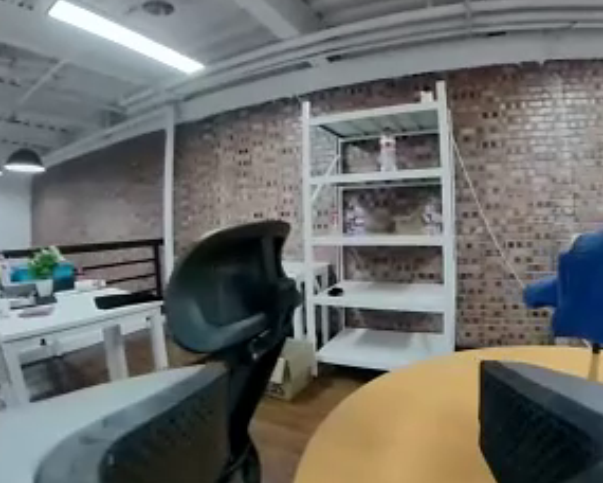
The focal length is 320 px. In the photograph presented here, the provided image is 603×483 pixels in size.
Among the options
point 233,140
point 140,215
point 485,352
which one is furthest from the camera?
point 140,215

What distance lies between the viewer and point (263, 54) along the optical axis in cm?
239.7

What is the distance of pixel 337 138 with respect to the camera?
2592mm

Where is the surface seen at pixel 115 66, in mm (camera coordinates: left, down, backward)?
(1877, -1650, -2716)

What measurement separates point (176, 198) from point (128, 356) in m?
1.79

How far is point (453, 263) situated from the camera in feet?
5.71

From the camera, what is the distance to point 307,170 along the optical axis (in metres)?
2.14

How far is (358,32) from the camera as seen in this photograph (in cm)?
206.7

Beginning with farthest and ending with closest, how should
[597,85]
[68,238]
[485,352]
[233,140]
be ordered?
1. [68,238]
2. [233,140]
3. [597,85]
4. [485,352]

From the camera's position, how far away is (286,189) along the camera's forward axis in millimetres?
2958

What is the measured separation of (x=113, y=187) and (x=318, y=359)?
3.71 metres

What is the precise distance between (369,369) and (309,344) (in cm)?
53.6

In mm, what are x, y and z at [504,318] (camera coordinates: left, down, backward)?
(-1521, 621, -2108)

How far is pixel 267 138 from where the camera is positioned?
9.898ft

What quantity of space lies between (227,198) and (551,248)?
9.756 ft

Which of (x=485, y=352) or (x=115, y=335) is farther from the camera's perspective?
(x=115, y=335)

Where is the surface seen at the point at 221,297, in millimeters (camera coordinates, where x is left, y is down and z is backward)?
(121, 84, -480)

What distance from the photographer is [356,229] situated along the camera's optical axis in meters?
2.10

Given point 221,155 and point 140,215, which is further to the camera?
point 140,215

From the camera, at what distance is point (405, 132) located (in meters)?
2.31

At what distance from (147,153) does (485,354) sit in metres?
4.16

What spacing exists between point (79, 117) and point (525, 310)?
219.28 inches
